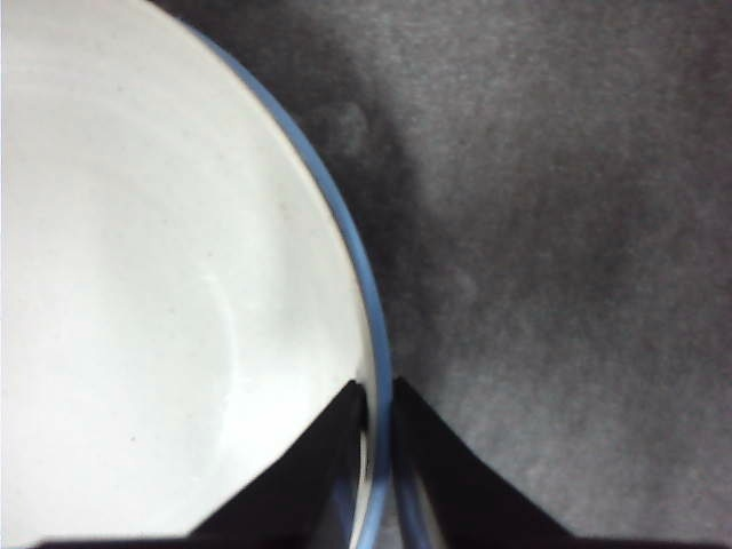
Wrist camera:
Q1. Is the separation between the white plate near (150, 287) and the camera under 10 inches? Write 1 for yes and 0 for no.
A1. 1

Q2. How far is the spot at pixel (317, 413) from where the picture was taken in inches?
A2. 5.4 inches

Q3. What's the depth of the spot at pixel (553, 199) in this frame in inches?
A3. 5.0 inches

Q4. Does the spot at pixel (39, 444) sit beyond the 3 inches mark from the camera? Write 1 for yes and 0 for no.
A4. 1

